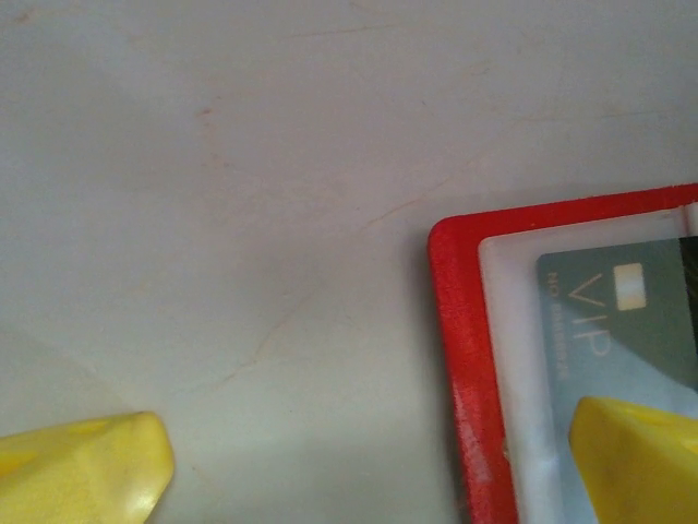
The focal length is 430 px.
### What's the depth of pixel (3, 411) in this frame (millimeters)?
86 mm

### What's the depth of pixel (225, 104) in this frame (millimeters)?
98 mm

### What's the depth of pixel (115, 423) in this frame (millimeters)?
85 mm

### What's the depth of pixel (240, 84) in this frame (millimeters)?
99 mm

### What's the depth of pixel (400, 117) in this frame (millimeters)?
105 mm

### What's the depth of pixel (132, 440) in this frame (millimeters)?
89 mm

